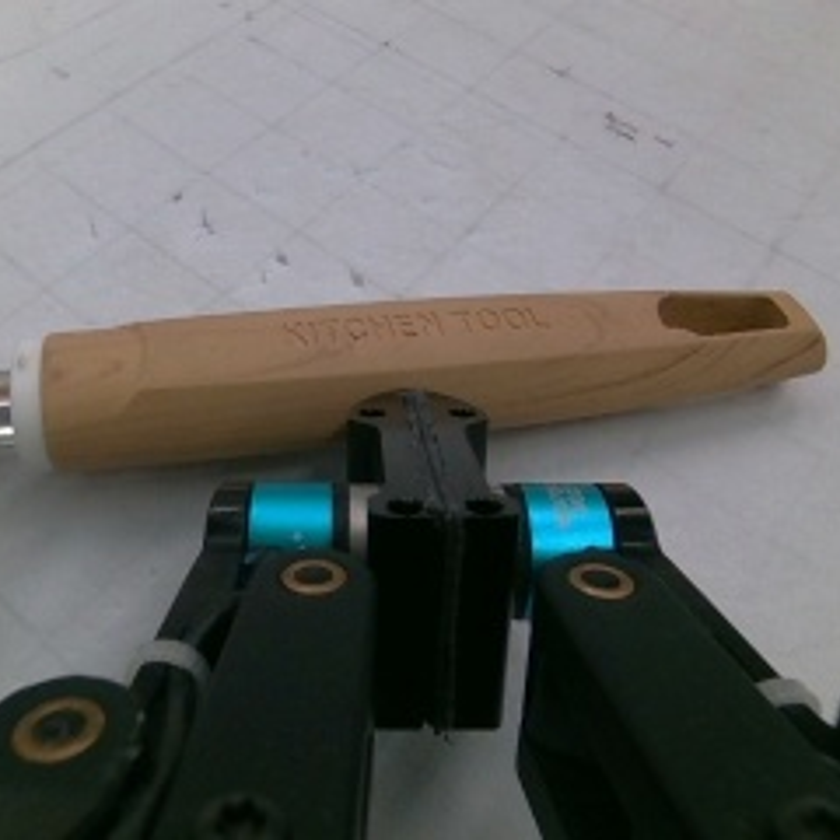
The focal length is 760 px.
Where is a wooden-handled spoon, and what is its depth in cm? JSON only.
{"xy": [418, 365], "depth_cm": 9.6}
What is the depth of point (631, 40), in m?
0.182
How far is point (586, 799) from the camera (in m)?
0.065
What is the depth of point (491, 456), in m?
0.113
